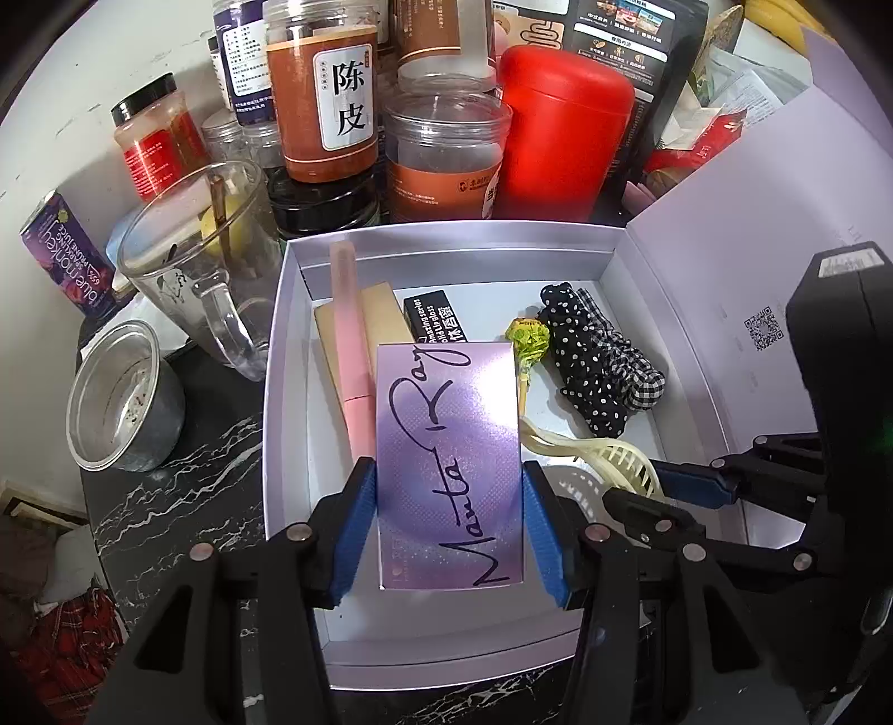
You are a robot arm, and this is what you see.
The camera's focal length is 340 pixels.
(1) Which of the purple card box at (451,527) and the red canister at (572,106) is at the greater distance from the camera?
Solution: the red canister
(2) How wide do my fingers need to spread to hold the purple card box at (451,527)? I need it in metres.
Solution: about 0.048m
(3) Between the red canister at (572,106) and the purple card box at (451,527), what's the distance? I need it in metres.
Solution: about 0.240m
